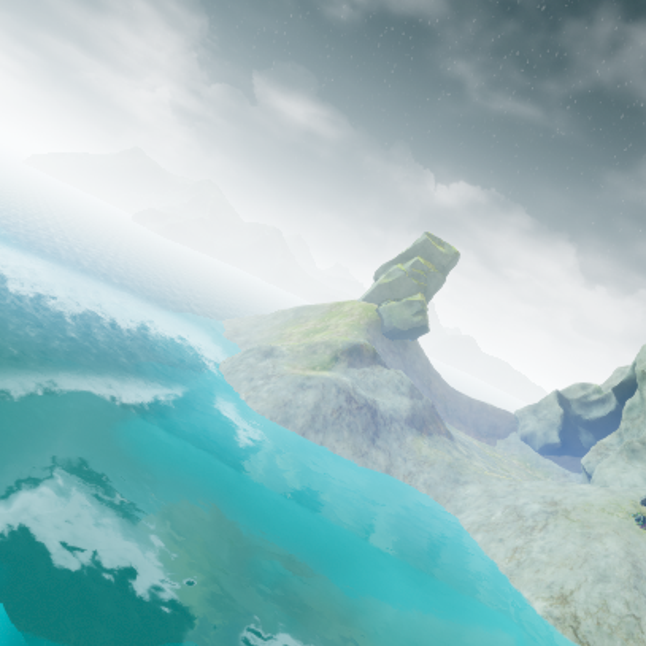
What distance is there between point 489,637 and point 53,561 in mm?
23239

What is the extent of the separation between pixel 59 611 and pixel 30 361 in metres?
28.0

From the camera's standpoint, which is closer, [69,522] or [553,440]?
[69,522]

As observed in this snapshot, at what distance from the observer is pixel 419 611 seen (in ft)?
95.9

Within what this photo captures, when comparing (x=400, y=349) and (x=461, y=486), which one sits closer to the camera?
(x=461, y=486)

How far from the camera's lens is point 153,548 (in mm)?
31608

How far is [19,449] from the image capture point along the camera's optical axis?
37.3 metres

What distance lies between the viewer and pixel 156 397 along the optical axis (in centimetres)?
4712

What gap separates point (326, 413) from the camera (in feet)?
144

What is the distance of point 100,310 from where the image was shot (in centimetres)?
7279

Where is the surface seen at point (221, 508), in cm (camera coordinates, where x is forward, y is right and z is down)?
(3505, -661, 1228)

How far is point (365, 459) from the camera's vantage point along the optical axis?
42196 millimetres

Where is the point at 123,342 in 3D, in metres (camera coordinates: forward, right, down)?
(66.58, -25.13, 2.32)

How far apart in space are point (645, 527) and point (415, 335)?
4005cm

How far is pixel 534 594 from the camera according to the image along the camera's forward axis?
101 ft

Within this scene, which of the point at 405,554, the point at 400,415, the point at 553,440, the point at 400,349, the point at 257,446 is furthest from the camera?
the point at 400,349

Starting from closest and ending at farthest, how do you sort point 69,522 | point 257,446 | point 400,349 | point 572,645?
point 572,645 < point 69,522 < point 257,446 < point 400,349

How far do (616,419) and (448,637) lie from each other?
43.5 m

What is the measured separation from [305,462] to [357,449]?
5.16 meters

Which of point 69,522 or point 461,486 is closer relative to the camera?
point 69,522

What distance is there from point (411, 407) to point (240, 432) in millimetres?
17873

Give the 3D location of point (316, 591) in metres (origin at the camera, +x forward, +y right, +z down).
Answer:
(30.11, -0.24, 15.31)

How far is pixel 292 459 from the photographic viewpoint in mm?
39751
